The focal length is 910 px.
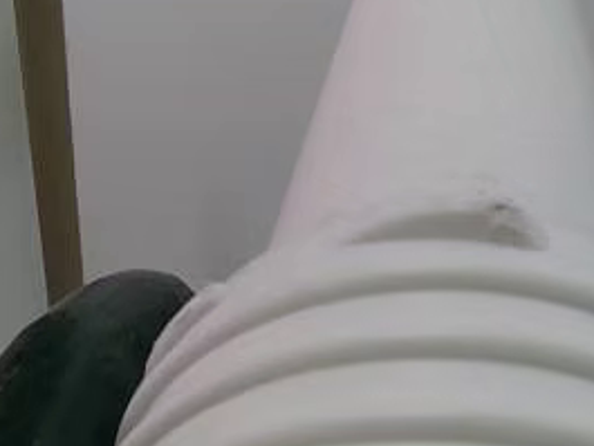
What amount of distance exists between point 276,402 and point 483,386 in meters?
0.013

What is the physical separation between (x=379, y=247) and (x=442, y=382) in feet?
0.033

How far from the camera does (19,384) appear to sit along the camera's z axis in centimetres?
7.1

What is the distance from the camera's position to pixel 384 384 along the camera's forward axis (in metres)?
0.058

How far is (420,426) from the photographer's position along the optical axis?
57mm

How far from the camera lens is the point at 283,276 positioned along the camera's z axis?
0.210ft

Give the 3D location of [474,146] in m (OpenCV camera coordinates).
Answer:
(0.014, -0.006, 0.072)

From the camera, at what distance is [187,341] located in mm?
66

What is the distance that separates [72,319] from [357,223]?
28 millimetres

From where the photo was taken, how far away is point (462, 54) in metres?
0.078

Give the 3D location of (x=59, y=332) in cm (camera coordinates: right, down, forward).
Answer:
(-2.0, 0.9, 7.7)

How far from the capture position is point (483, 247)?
0.201 ft

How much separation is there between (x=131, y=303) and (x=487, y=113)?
35 millimetres

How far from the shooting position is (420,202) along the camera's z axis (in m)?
0.065

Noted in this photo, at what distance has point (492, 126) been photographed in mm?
73

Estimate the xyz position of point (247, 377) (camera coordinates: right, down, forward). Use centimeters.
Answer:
(-0.3, 1.0, 6.1)
